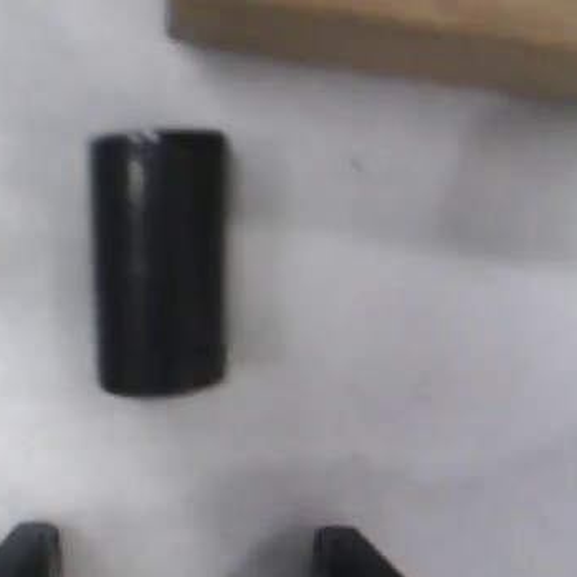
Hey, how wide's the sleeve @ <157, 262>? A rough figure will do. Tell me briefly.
The physical width of the sleeve @ <157, 262> comes out to 2 centimeters.
